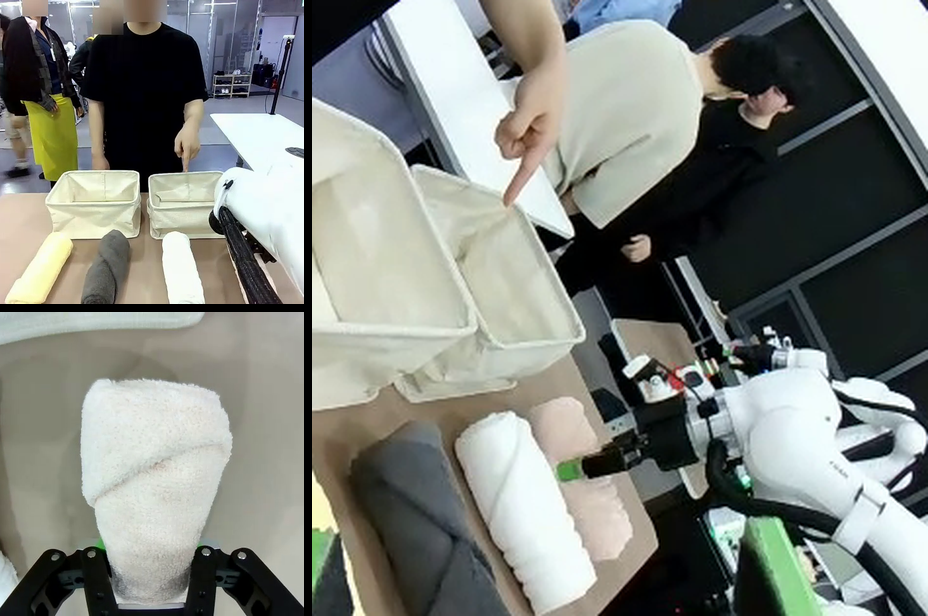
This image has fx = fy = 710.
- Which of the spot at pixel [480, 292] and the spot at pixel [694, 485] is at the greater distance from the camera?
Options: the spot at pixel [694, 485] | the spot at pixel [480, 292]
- the spot at pixel [694, 485]
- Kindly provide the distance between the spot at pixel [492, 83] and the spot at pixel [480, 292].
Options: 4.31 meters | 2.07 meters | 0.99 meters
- 0.99 meters
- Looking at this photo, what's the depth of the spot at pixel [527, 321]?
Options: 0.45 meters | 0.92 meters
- 0.92 meters
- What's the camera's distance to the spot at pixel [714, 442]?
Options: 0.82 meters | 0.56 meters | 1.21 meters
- 0.82 meters
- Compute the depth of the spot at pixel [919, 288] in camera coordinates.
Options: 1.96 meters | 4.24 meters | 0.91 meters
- 4.24 meters
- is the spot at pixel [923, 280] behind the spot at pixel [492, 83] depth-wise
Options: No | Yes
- Yes
